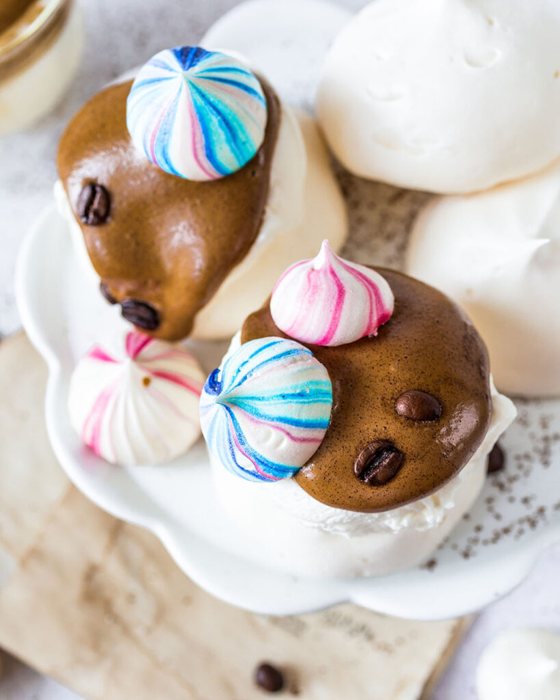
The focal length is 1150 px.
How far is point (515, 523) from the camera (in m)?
0.291
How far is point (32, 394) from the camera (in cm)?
34.0
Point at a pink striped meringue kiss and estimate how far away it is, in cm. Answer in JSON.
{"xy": [137, 400], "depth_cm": 28.7}
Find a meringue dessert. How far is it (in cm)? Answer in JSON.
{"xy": [351, 420], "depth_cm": 23.5}
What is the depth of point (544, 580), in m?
0.331
